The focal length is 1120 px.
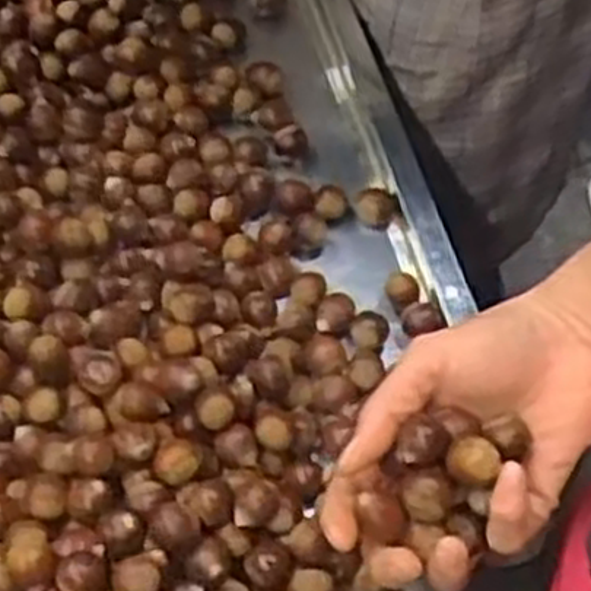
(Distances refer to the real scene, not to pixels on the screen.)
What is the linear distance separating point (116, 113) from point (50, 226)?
0.332ft

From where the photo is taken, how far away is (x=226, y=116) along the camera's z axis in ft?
2.358

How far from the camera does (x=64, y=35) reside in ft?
2.284

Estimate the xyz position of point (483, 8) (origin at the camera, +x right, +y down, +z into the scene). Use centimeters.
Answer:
(11.8, -18.1, 72.2)

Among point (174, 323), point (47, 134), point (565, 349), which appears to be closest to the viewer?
point (565, 349)

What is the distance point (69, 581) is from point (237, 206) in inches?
10.08

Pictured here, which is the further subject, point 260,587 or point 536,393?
point 260,587

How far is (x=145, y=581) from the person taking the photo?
19.82 inches

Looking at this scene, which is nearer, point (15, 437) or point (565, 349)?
point (565, 349)

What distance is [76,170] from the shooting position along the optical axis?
679 mm

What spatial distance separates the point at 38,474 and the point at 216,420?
9.5 centimetres

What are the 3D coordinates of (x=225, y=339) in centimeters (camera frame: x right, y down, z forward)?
(-3.8, 2.4, 60.8)

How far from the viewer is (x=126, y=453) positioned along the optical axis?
0.552 metres

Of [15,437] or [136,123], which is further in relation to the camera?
[136,123]

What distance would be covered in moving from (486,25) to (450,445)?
35.4cm

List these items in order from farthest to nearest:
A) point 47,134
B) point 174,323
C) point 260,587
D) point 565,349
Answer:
point 47,134
point 174,323
point 260,587
point 565,349

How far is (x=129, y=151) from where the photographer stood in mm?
686

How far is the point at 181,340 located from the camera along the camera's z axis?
1.982 feet

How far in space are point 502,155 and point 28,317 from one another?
397mm

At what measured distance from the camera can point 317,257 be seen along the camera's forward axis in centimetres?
67.0

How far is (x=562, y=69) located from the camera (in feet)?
2.642

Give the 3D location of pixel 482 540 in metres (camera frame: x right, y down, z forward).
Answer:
(0.079, 0.105, 0.482)

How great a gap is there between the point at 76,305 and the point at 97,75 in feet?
0.524
